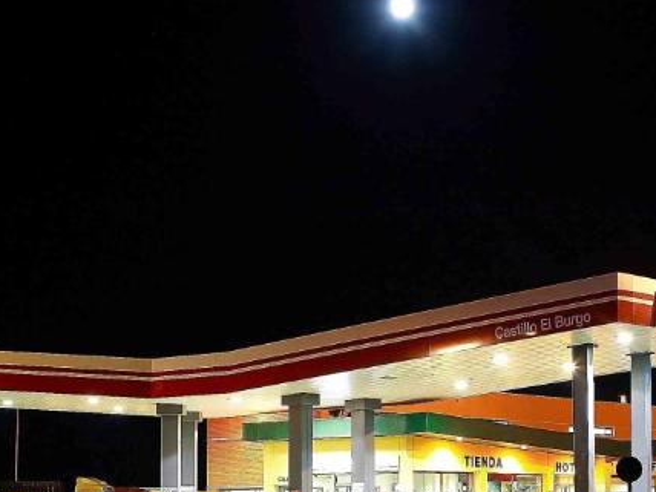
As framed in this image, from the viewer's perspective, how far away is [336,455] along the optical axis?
56.0 m

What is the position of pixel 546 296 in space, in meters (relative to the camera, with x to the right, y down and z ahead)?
(5.04, 1.18, 33.00)

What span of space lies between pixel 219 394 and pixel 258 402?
5.02m

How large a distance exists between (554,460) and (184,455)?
16.6 meters

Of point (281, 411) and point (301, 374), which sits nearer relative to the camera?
point (301, 374)

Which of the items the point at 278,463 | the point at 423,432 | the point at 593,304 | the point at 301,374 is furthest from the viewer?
the point at 278,463

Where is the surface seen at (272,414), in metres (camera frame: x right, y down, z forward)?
(-2.51, 7.58, 63.12)

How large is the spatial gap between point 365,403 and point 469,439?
8078mm

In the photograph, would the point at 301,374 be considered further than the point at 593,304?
Yes

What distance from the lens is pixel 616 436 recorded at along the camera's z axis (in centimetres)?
6975

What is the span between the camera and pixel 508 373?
140 ft

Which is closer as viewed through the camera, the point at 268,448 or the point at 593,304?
the point at 593,304

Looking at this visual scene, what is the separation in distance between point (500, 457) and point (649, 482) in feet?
69.6

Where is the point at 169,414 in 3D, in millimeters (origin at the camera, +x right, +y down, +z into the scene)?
(-5474, 5825, 48344)

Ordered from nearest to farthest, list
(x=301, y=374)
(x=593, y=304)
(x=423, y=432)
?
(x=593, y=304)
(x=301, y=374)
(x=423, y=432)

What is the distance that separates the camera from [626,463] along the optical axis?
25.3m

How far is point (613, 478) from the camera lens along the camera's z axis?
190 feet

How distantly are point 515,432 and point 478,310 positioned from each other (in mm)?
20733

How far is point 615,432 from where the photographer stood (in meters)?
69.1

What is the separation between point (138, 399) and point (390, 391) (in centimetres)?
840

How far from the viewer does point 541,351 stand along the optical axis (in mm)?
36873

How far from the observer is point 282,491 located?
57.9 metres

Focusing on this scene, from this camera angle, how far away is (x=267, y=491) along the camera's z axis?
58.4 meters
